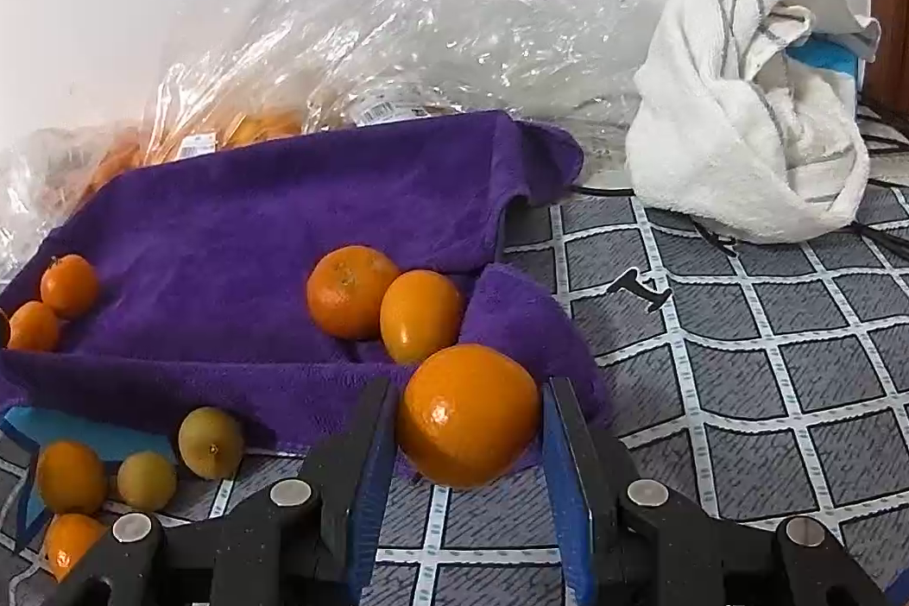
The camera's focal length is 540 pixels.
<question>width of the oval orange at (470,403)? [m] Leave out the unit.</question>
<answer>0.028</answer>
<question>depth from camera for the oval orange at (470,403)
[m] Leave out the unit.</question>
<answer>0.105</answer>
<question>Measure the oval orange at (470,403) to the yellowish fruit at (144,477), straight line. [m] Leave out the unit.</question>
<answer>0.144</answer>
<question>Out of the white bundled cloth and the purple towel, which one is the farther away?</question>
<answer>purple towel</answer>
